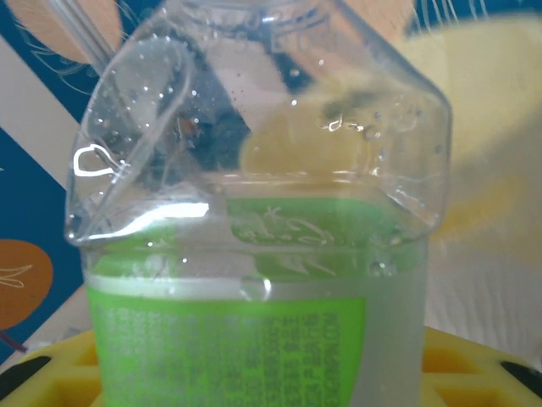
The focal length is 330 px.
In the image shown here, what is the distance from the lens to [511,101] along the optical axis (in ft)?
0.960

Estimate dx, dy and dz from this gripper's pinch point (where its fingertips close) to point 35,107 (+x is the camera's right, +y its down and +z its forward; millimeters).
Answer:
(-432, -211, 514)

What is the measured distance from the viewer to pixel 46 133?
621 millimetres

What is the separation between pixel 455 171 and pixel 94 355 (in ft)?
1.258

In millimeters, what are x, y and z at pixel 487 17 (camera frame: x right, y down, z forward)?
(200, -170, 302)

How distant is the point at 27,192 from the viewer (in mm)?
604

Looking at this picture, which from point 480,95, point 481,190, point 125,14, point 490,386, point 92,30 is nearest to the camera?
point 490,386

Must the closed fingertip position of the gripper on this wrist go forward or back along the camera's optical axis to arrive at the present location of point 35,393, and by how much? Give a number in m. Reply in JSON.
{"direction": "back", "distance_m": 0.041}

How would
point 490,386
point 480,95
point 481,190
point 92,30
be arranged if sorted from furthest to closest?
point 92,30
point 481,190
point 480,95
point 490,386

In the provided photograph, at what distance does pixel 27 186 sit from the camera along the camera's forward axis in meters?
0.604

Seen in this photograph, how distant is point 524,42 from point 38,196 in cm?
73.5

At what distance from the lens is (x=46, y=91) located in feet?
2.029

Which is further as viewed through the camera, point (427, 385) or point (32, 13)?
point (32, 13)

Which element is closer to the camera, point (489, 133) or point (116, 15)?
point (489, 133)

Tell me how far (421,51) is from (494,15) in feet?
0.215

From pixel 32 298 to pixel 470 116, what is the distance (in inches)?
29.44

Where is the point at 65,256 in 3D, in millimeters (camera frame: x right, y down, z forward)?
(-402, 105, 651)

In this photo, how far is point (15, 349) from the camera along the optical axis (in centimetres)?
59.8

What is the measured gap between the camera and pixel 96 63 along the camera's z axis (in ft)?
2.218

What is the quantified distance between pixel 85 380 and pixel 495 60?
1.165 feet

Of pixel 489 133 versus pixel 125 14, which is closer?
pixel 489 133

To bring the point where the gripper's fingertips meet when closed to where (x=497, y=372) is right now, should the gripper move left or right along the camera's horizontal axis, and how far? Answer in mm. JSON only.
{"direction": "right", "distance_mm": 40}

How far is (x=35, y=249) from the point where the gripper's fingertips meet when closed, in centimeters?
68.3

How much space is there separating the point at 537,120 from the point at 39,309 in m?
0.794

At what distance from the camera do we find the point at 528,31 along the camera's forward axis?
0.256m

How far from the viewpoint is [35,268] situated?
2.020 ft

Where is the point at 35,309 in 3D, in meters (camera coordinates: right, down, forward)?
(-0.439, 0.199, 0.617)
